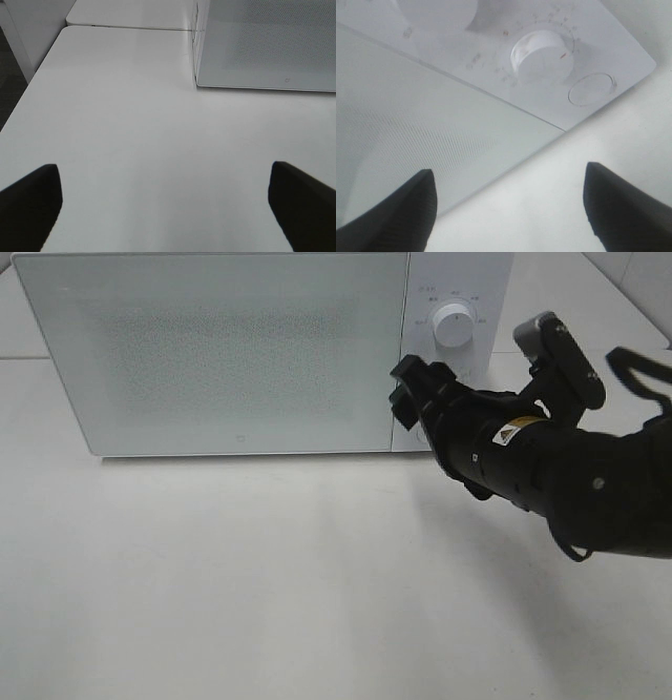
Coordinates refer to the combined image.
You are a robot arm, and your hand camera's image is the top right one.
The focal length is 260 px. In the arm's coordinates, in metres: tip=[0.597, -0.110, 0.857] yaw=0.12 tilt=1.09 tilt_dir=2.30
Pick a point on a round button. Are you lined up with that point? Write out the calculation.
Round button: pixel (592, 89)
Going straight down, the gripper lands at: (626, 207)
Gap right in the picture ≈ 0.011 m, after correcting for the viewing angle (in raw pixels, the point is left of the landing spot)
Gap up in the picture ≈ 0.080 m
Picture right, in the arm's axes = (cos(yaw), sin(yaw)) = (cos(0.12), sin(0.12)) = (0.993, 0.120)
Picture up, in the arm's axes = (-sin(yaw), cos(yaw)) = (-0.120, 0.993)
Move = gap right × picture right + gap up × picture up = 0.011 × (0.993, 0.120) + 0.080 × (-0.120, 0.993) = (0.001, 0.081) m
Target = tip + move = (0.597, -0.110) + (0.001, 0.081) = (0.598, -0.029) m
Distance to move = √(0.001² + 0.081²) = 0.081 m
Lined up (within 0.02 m)? 0.081 ≥ 0.02, so no
